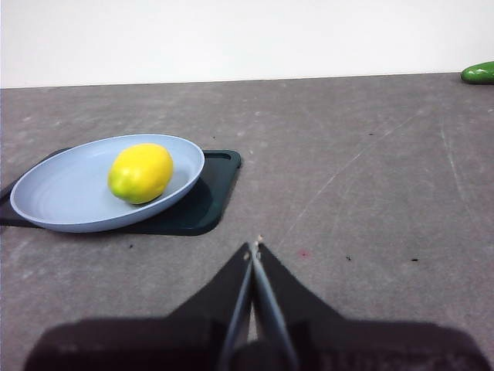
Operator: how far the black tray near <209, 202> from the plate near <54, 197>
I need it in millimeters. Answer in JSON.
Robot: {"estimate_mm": 173}
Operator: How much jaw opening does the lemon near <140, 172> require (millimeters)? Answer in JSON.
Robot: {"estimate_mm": 56}
